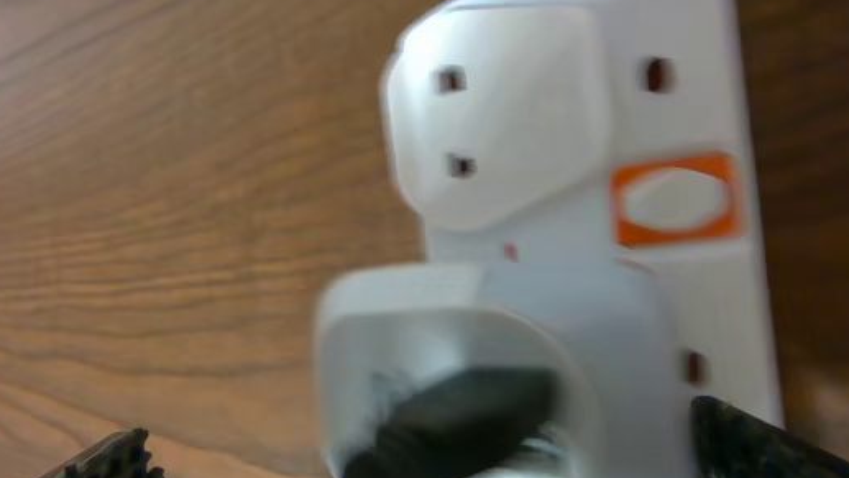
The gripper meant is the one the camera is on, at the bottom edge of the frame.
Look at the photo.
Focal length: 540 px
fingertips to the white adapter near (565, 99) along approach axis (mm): 32
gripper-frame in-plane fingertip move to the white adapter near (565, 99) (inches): right 1.3, up 2.3
